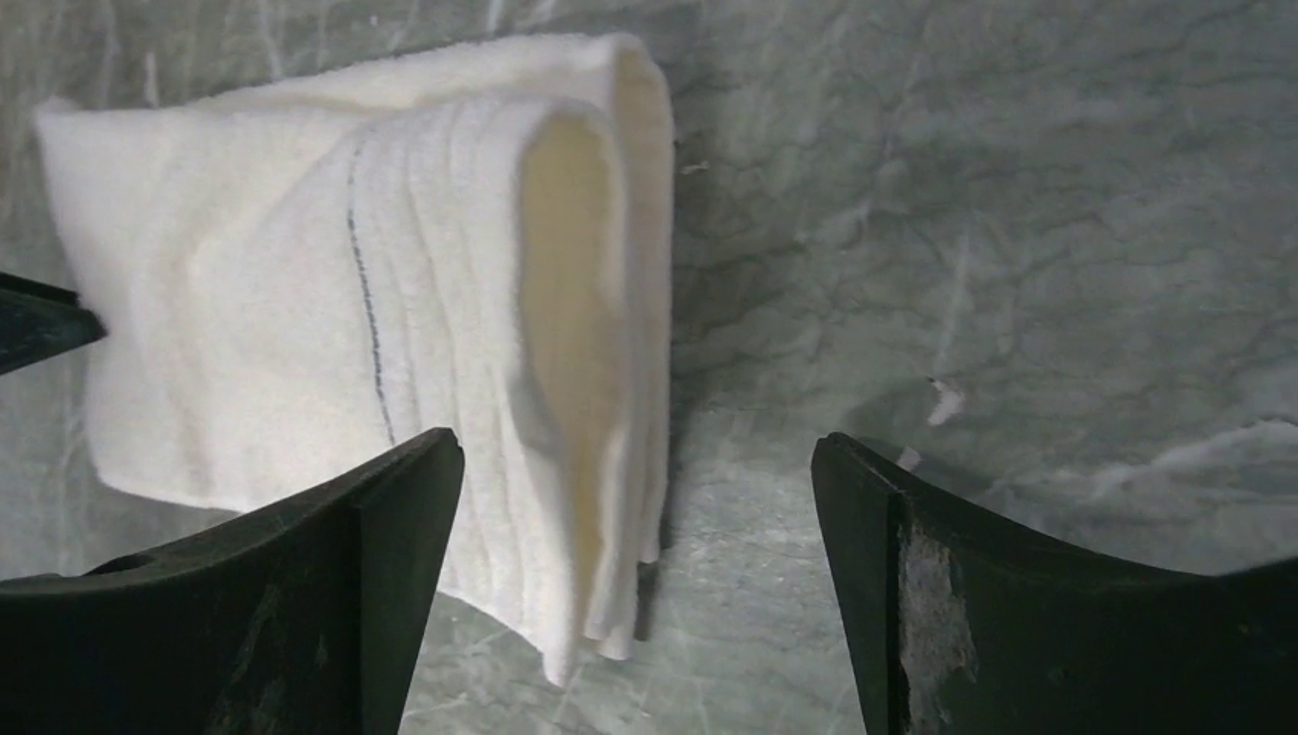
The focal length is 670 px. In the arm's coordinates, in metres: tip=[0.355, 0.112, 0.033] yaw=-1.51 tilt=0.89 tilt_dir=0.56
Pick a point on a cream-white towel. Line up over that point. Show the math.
Cream-white towel: at (366, 238)
Where the gripper would land: (691, 426)
Offset right in the picture ≈ -0.076 m
Offset up in the picture ≈ 0.049 m
Picture right, in the arm's axes = (cos(yaw), sin(yaw)) = (cos(-1.51), sin(-1.51)) = (0.061, -0.998)
Picture up, in the arm's axes = (-sin(yaw), cos(yaw)) = (0.998, 0.061)
Move = offset right × picture right + offset up × picture up = -0.076 × (0.061, -0.998) + 0.049 × (0.998, 0.061) = (0.044, 0.079) m
Goal = tip + move = (0.355, 0.112) + (0.044, 0.079) = (0.399, 0.191) m
Distance to move = √(0.044² + 0.079²) = 0.090 m
Lined up to begin with (within 0.02 m)? 0.090 ≥ 0.02, so no
